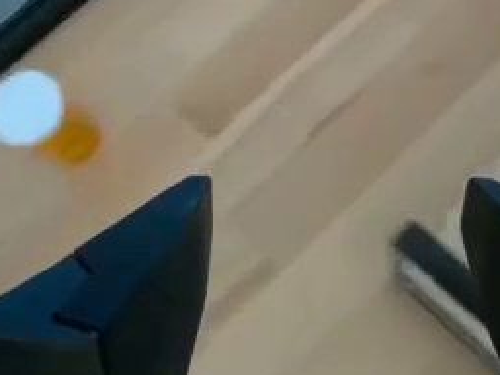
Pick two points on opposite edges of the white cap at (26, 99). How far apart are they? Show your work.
Physical size: about 4.5 cm
Edge pixels: (26, 71), (26, 145)
Size in pixels = 145 - 71 = 74 px
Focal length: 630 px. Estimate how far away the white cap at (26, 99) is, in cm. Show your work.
Depth = focal length * physical size / size in pixels = 630 * 4.5 / 74 = 38.3 cm
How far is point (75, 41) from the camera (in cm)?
45.6
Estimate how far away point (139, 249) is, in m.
0.075
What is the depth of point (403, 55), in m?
0.420
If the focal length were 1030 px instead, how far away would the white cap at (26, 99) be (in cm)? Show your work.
Depth = focal length * physical size / size in pixels = 1030 * 4.5 / 74 = 62.6 cm
